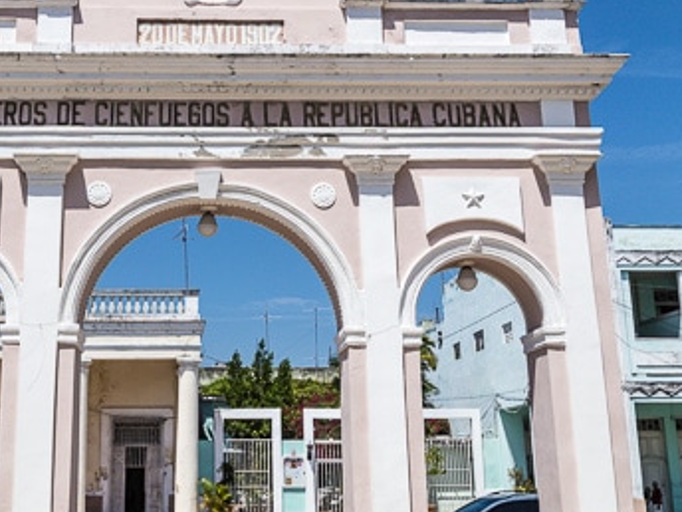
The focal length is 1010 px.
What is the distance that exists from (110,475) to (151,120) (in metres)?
15.4

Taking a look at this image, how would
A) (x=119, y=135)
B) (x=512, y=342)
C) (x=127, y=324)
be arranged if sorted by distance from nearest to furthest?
(x=119, y=135), (x=127, y=324), (x=512, y=342)

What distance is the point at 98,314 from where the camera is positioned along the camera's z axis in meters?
23.6

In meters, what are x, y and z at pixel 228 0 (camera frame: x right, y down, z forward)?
(-1.31, -3.00, 11.67)

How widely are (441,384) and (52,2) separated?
27803 mm

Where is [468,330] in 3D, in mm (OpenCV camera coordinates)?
(4060, 2353, 34086)

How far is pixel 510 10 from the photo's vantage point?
40.1ft

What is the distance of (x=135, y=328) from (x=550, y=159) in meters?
14.2

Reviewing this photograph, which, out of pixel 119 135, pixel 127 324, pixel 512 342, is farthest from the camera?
pixel 512 342

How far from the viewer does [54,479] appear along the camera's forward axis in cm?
1049

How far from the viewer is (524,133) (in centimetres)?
1178

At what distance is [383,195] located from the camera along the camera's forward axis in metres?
11.5

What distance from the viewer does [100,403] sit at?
24.6m

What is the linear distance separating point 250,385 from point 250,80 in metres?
25.6

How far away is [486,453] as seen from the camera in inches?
1250

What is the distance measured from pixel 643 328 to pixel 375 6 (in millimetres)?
18275

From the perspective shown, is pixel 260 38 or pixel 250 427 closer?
pixel 260 38

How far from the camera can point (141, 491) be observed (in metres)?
25.0

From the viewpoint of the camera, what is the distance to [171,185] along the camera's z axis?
11241 millimetres

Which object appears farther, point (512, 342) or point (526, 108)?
point (512, 342)

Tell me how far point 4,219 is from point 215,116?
2.65m

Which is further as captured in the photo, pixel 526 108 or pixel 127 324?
pixel 127 324

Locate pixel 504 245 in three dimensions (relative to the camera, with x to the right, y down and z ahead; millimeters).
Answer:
(1796, -142, 11686)
